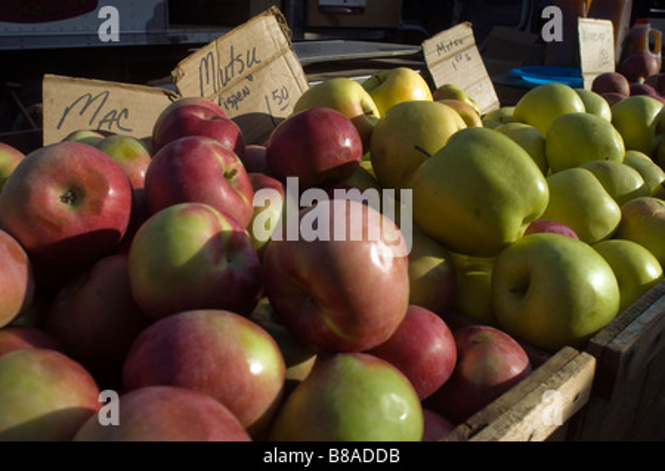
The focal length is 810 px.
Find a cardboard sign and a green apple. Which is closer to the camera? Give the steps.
Cardboard sign: pixel (247, 74), depth ≈ 83.7 cm
Green apple: pixel (350, 403), depth ≈ 41.4 cm
Compare the depths: 41.4 < 83.7
Closer: green apple
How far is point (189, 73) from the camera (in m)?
0.79
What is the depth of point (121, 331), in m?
0.48
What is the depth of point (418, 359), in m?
0.48
